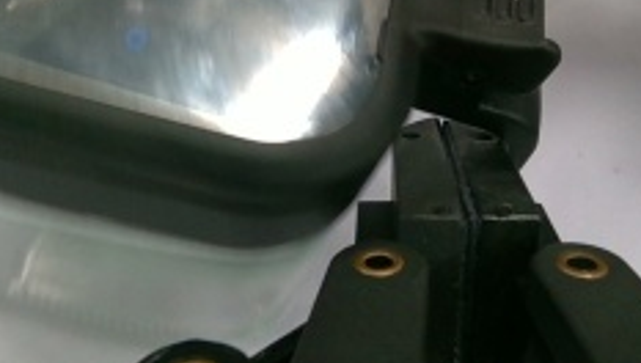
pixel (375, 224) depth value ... 88 millimeters
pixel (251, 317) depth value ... 138 millimeters
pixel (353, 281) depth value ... 71 millimeters
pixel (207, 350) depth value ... 64 millimeters
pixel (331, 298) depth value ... 68 millimeters
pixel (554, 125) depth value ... 183 millimeters
